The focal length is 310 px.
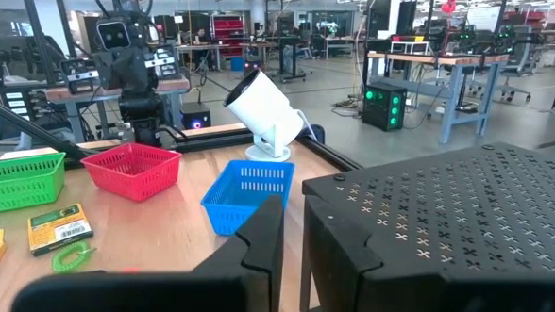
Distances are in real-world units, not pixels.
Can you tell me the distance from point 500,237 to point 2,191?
64.3 cm

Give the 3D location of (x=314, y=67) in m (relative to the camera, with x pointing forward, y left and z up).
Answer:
(5.444, -0.654, 1.572)

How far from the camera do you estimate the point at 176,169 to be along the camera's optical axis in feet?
1.859

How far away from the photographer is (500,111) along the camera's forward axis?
3982 millimetres

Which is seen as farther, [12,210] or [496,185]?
[12,210]

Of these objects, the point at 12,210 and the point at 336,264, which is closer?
the point at 336,264

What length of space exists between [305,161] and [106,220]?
39.6 cm

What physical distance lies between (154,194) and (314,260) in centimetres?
50.3

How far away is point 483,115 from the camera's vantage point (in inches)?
130.84

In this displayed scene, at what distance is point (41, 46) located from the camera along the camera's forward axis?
182.5 cm

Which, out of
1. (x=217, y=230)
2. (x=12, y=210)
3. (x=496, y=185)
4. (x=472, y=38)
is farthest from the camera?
(x=472, y=38)

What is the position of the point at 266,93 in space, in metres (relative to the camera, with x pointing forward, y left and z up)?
(0.608, 0.022, 0.124)

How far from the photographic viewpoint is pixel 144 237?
42.6 centimetres

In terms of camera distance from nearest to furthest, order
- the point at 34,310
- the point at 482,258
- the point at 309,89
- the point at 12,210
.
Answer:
the point at 34,310 < the point at 482,258 < the point at 12,210 < the point at 309,89

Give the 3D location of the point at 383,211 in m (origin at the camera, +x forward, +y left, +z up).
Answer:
(0.203, -0.070, -0.037)

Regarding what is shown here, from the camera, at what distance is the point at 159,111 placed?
66.6 cm

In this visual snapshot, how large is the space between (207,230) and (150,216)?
105mm

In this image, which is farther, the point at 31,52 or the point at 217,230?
the point at 31,52

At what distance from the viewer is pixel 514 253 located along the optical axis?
6.50 inches

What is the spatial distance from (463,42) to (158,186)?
11.468 feet

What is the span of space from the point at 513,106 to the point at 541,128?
959 mm

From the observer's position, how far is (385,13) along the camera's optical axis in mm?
3597

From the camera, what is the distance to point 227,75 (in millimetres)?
4651
